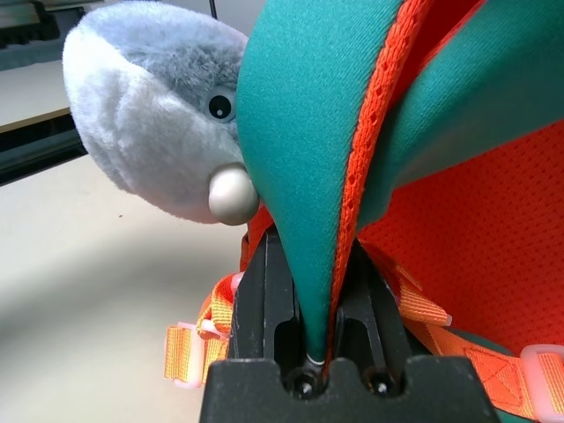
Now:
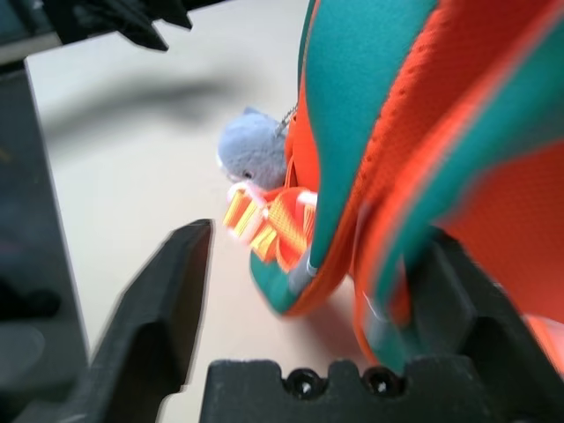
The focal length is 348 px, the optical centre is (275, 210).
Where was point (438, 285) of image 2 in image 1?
on the gripper
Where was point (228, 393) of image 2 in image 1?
on the gripper
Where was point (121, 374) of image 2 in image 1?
on the gripper
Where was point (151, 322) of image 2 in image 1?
on the gripper
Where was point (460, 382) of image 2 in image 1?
on the gripper
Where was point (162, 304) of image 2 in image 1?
on the gripper
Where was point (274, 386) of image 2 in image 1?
on the gripper
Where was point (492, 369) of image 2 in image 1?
on the gripper
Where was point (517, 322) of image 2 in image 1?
on the gripper
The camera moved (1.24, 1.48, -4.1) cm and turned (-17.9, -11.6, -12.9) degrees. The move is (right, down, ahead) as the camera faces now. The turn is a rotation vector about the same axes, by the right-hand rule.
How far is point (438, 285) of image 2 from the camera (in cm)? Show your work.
Same point in image 1: it moves with the camera, so can't triangulate
Depth by eye ~ 9.3 cm
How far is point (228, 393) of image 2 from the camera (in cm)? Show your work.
Same point in image 1: it moves with the camera, so can't triangulate
Depth by eye ~ 6.1 cm
